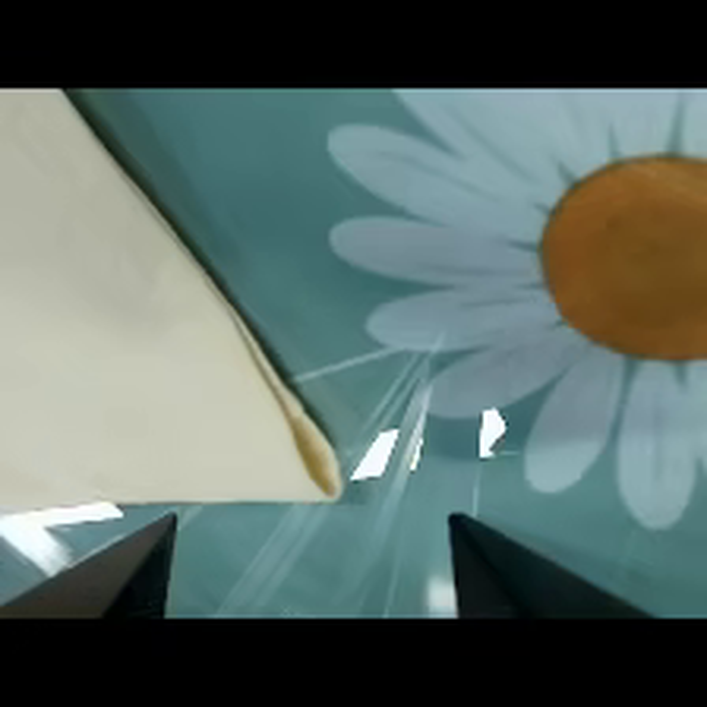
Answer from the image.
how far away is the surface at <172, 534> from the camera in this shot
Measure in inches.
About 7.3 in from the camera.
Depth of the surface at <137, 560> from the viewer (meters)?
Maybe 0.160 m.
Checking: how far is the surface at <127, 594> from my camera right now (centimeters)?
Its depth is about 15.4 cm.
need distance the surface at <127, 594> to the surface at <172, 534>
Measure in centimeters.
My estimate is 3.3 cm.
